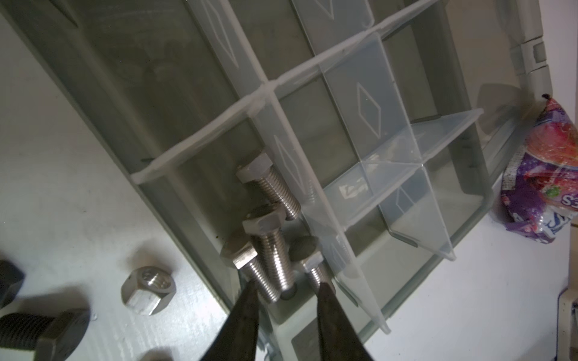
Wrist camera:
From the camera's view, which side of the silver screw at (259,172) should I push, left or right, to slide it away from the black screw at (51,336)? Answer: left
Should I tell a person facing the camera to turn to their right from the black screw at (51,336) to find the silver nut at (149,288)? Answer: no
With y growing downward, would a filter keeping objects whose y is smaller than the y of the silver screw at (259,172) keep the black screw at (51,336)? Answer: no
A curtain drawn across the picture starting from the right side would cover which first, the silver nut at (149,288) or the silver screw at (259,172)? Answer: the silver screw
